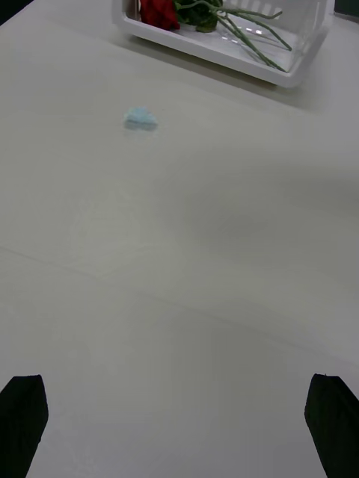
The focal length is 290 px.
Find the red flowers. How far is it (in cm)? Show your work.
Pixel: (158, 13)
Edge pixels: (140, 15), (176, 15)
Apparent span = 176 − 140 = 36 px
True span ≈ 6.6 cm
Depth = focal length × true span / apparent span = 290 × 6.6 / 36 = 53.2 cm
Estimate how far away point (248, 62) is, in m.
0.519
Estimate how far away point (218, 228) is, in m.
0.379
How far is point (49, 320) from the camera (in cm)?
29.4
